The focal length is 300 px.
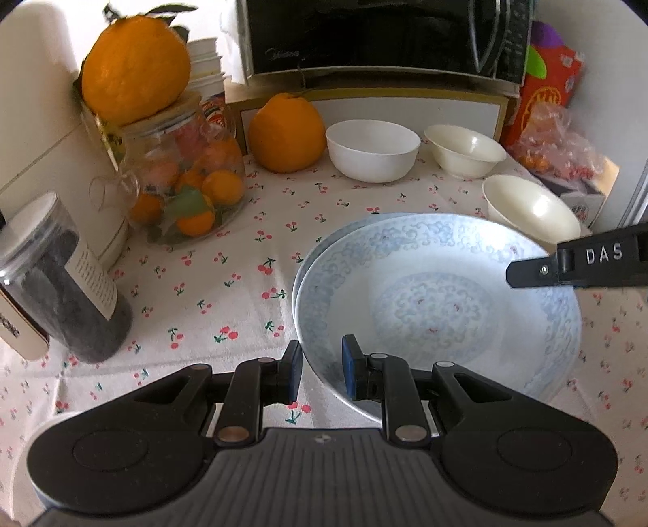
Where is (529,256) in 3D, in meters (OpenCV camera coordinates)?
(0.145, -0.013, 0.174)

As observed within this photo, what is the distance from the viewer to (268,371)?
0.331 ft

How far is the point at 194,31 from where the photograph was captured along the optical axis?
27.2 cm

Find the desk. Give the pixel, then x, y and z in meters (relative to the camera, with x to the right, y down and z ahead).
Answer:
(227, 283), at (-0.076, 0.008, 0.232)

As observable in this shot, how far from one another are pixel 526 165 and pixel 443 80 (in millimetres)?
292

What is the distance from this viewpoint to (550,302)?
15.2 centimetres

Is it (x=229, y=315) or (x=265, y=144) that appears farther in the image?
(x=265, y=144)

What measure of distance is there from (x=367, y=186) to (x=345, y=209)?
0.174 ft

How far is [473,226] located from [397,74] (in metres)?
0.360

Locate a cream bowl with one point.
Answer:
(465, 149)

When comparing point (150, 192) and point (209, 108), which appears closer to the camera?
point (150, 192)

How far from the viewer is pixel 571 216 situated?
230mm

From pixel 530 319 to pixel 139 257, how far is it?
1.101 ft

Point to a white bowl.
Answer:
(373, 149)

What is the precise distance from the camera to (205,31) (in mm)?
279

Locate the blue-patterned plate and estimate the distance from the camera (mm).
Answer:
(438, 300), 197 mm

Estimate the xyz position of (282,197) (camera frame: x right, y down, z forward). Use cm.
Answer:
(-4.2, -8.1, 30.9)

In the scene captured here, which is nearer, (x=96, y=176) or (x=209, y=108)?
(x=96, y=176)

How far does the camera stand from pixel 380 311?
19.6cm

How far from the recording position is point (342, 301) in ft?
0.628

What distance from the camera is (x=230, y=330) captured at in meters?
0.203
